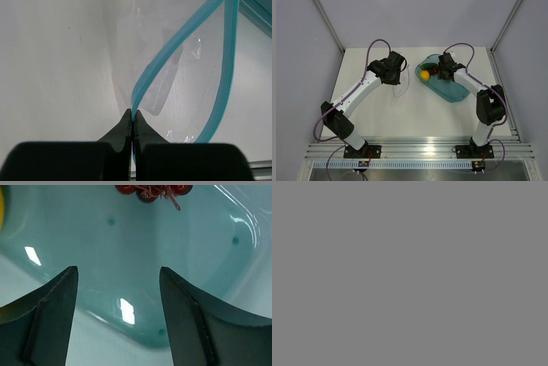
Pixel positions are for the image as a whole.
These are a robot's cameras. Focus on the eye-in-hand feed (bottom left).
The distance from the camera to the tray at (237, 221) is 10in.
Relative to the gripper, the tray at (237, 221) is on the right.
